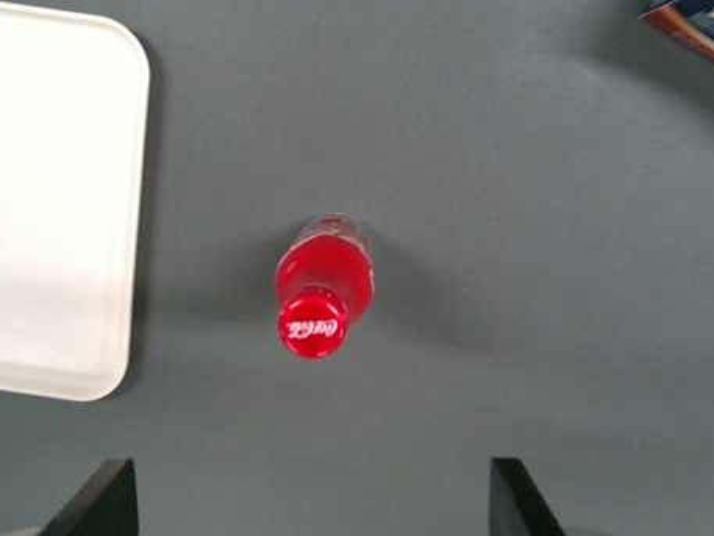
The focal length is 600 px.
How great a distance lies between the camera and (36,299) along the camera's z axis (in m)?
0.431

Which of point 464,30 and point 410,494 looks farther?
point 410,494

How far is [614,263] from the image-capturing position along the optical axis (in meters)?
0.434

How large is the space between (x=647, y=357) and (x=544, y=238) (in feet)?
0.398

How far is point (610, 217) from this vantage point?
42.8 cm

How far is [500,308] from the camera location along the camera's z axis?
0.439 meters

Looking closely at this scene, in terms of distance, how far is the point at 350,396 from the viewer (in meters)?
0.451

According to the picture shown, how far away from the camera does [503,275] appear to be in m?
0.435

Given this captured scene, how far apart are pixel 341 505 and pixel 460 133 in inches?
11.60

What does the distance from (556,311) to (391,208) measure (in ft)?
0.469

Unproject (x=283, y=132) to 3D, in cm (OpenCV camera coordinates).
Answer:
(-5.1, -9.3, 41.2)

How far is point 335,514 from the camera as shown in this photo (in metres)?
0.470

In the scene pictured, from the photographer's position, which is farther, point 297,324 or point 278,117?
point 278,117

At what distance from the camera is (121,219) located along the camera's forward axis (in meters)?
0.420

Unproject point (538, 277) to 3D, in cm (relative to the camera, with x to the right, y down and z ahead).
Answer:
(13.0, 0.7, 43.5)

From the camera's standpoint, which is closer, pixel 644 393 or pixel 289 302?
pixel 289 302

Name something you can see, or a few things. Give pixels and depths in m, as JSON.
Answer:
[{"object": "red cap", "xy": [313, 327], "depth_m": 0.249}]

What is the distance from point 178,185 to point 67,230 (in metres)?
0.086
